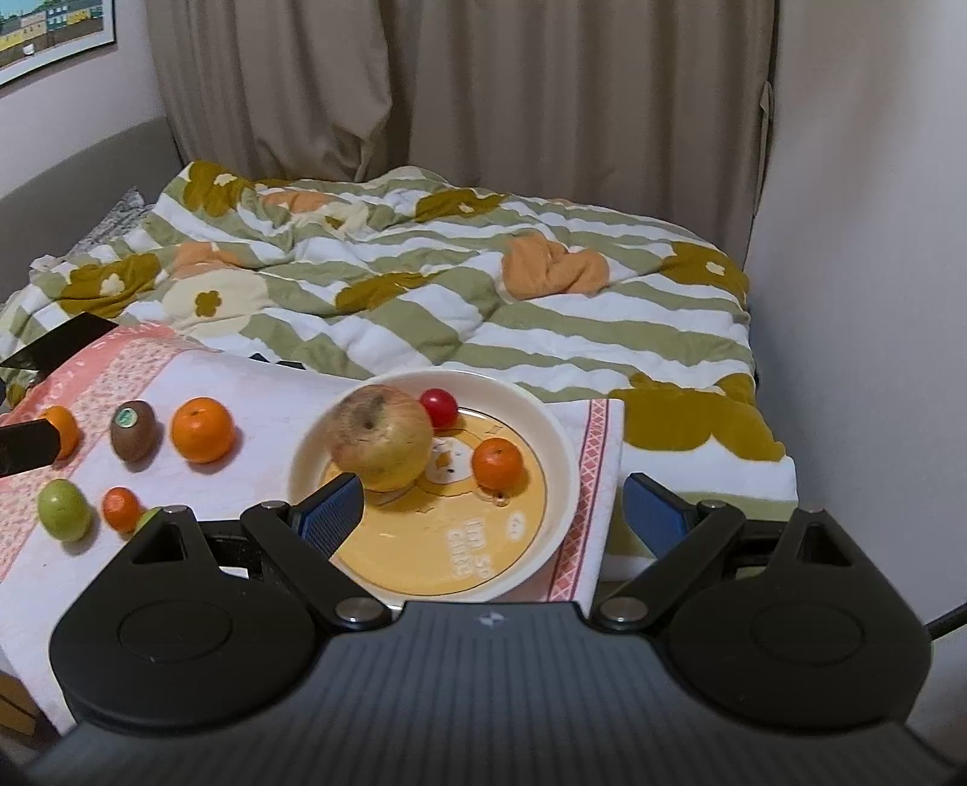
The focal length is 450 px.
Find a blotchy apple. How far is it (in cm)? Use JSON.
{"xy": [381, 439], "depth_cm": 27.5}
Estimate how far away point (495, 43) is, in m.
1.07
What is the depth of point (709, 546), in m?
0.07
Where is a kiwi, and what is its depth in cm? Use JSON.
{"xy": [131, 431], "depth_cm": 30.6}
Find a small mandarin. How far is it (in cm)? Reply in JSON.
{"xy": [497, 463], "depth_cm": 30.1}
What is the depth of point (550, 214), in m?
1.13
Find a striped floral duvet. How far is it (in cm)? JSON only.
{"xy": [459, 285], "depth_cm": 79.7}
